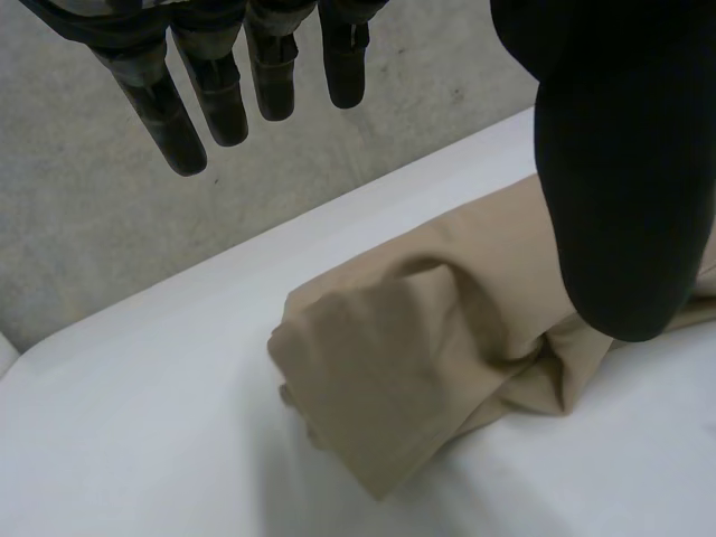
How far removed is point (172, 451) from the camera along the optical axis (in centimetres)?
35.4

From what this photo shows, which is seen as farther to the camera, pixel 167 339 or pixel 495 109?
pixel 495 109

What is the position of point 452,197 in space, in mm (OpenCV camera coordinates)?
(125, -100, 587)

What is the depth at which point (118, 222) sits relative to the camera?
624 mm

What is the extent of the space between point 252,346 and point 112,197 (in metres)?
0.341

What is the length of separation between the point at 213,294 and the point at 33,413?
0.223 m

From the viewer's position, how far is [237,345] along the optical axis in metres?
0.455

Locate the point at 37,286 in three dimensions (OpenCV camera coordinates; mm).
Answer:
(-454, 21, 615)

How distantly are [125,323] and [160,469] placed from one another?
28.5cm

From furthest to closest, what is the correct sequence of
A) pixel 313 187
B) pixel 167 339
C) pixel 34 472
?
pixel 313 187, pixel 167 339, pixel 34 472

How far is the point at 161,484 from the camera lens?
12.95 inches

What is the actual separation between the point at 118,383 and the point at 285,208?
1.151 feet

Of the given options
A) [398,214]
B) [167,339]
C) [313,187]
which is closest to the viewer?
[167,339]

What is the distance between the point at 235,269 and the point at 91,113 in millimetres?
276

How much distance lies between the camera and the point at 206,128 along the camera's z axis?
62.3 centimetres

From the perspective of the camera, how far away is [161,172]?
623 mm

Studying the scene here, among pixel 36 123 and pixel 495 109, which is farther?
pixel 495 109

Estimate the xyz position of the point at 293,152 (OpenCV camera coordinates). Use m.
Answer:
(-0.101, -0.184, 0.676)

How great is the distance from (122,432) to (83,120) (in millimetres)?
418

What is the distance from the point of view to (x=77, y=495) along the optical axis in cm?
34.9

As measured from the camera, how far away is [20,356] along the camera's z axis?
0.607 m

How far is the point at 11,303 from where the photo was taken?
24.02 inches

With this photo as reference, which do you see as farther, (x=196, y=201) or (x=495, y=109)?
(x=495, y=109)
